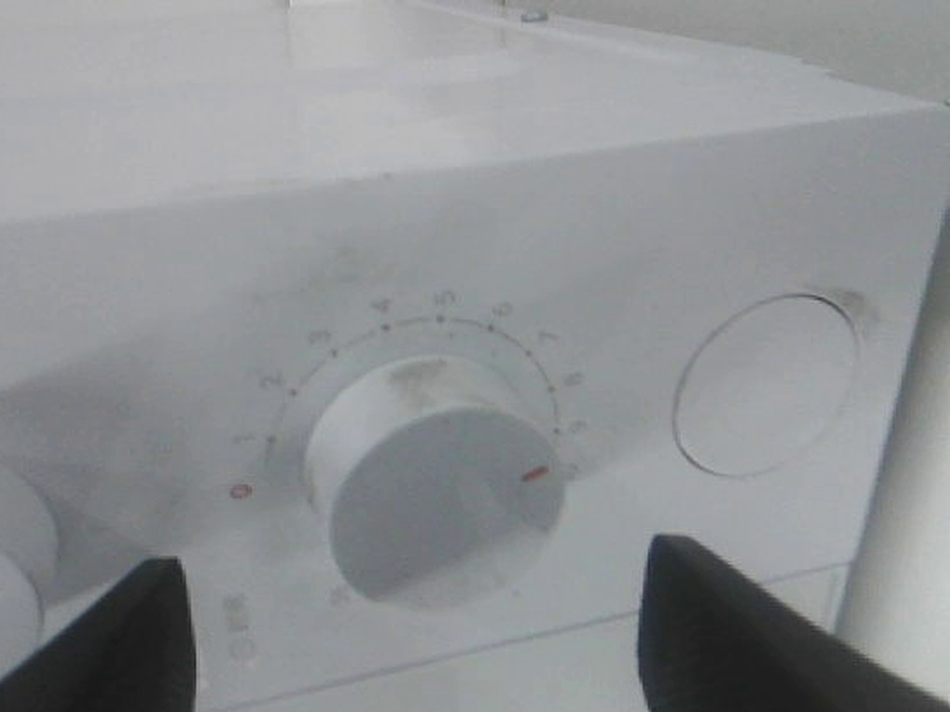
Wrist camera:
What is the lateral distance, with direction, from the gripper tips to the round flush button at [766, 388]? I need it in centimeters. Around 6.4 centimeters to the right.
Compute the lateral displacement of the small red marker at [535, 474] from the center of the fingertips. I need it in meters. My estimate is 0.021 meters to the right.
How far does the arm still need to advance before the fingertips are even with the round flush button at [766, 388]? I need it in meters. 0.037 meters along the approach axis.
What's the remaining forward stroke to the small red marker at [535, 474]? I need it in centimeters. Around 1.2 centimeters forward.
